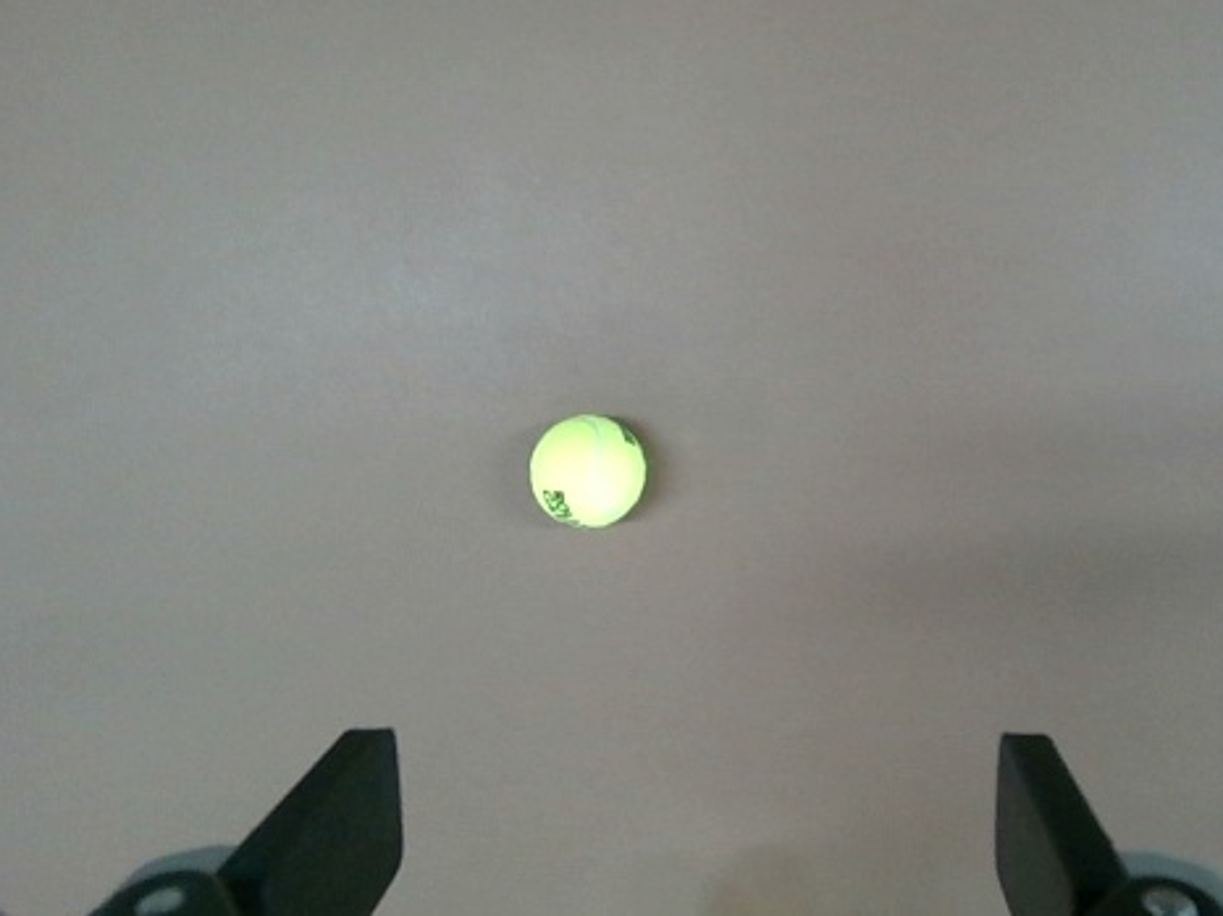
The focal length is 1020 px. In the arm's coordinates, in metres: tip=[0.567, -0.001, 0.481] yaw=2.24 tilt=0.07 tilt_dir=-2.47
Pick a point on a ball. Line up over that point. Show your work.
Ball: pixel (589, 473)
Where the gripper would land: (747, 488)
Offset right in the image ≈ -0.091 m
Offset up in the image ≈ 0.016 m
Image right, in the arm's axes = (cos(yaw), sin(yaw)) = (cos(2.24), sin(2.24)) = (-0.620, 0.784)
Image up, in the arm's axes = (-sin(yaw), cos(yaw)) = (-0.784, -0.620)
Move = offset right × image right + offset up × image up = -0.091 × (-0.620, 0.784) + 0.016 × (-0.784, -0.620) = (0.044, -0.081) m
Goal = tip + move = (0.567, -0.001) + (0.044, -0.081) = (0.611, -0.082) m
Distance to move = √(0.044² + (-0.081)²) = 0.092 m
Lined up before moving (within 0.02 m)? 0.092 ≥ 0.02, so no
